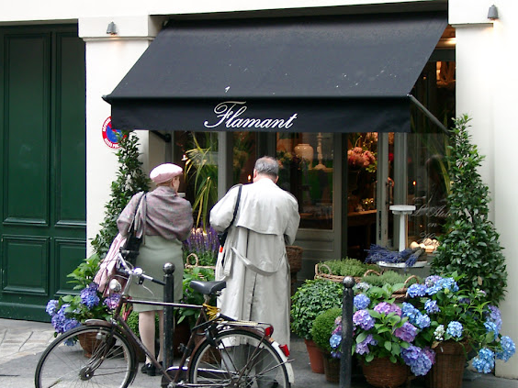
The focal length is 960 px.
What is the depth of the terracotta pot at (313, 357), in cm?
792.2
